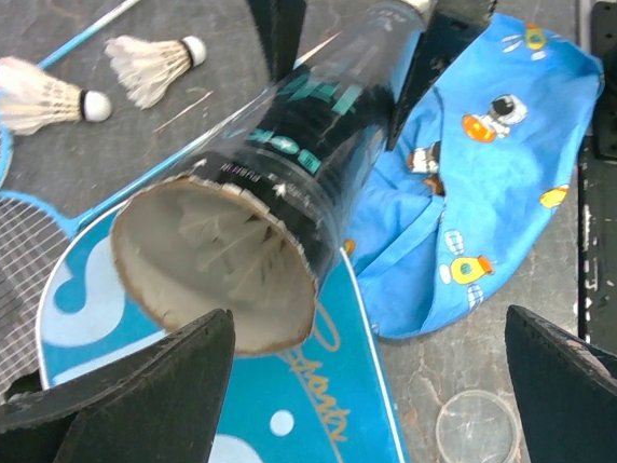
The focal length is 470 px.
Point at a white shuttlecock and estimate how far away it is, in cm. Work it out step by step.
Location: (149, 64)
Edge pixels: (119, 79), (193, 36)
Size in the image = sqrt((193 - 119)**2 + (79 - 36)**2) = 86 px
True size ~ 8.3 cm
Depth = focal length * true size / size in the image = 470 * 8.3 / 86 = 45.4 cm
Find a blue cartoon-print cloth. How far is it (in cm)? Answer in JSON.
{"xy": [463, 193], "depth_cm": 40.3}
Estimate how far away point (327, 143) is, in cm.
17.5
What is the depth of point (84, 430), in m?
0.07
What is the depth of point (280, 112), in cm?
17.5
